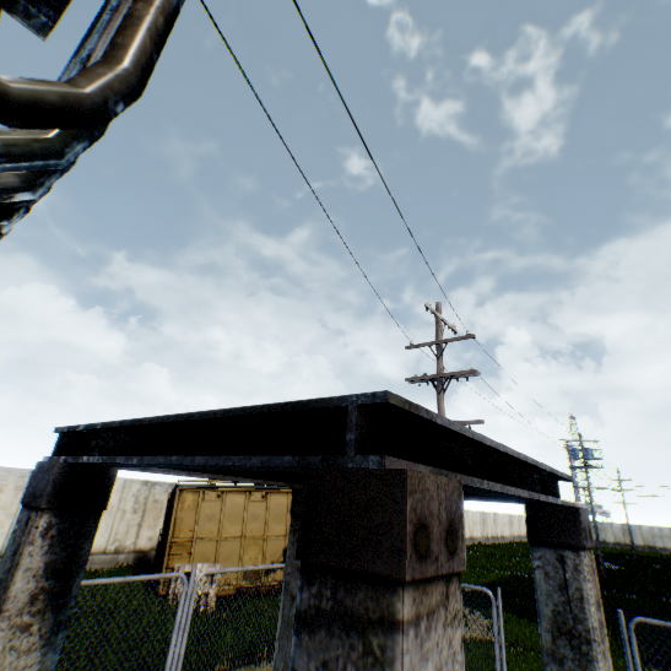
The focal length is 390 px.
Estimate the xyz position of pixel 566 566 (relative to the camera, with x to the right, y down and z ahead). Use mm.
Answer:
(1399, 1383, 2397)

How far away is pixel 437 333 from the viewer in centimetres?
1247

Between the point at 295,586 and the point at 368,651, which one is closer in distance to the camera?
the point at 368,651

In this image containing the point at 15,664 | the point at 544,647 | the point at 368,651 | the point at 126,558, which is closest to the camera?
the point at 368,651

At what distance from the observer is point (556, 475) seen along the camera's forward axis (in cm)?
245

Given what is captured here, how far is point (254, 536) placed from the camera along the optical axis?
50.5 ft

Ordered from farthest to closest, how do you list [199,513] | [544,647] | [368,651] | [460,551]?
[199,513] > [544,647] > [460,551] > [368,651]

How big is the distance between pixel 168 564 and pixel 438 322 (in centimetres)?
1220

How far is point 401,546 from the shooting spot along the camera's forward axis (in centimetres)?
89

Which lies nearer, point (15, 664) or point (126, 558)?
point (15, 664)

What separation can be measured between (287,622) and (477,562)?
3011 centimetres

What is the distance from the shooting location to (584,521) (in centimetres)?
249

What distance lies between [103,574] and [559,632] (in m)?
19.2

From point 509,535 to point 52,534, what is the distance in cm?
6594

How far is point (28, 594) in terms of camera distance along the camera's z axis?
208cm

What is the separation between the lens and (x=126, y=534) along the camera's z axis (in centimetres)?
1843

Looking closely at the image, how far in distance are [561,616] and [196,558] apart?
14840 mm

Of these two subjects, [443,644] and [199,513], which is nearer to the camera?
[443,644]

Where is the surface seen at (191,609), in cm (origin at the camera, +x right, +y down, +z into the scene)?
(-228, 436, 667)

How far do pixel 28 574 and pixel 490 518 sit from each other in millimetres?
58683

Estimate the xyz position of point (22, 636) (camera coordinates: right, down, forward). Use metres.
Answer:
(-1.50, 1.43, 2.04)

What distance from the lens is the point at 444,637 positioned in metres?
0.96

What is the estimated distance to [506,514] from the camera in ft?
186
